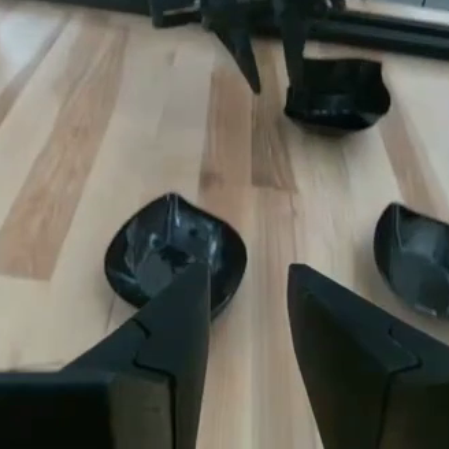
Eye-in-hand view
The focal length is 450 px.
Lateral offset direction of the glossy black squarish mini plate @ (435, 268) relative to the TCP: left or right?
Right, no doubt.
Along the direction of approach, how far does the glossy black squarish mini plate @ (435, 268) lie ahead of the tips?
7.1 in more.
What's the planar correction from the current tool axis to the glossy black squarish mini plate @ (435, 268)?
It's 5.9 in right and 3.8 in down.
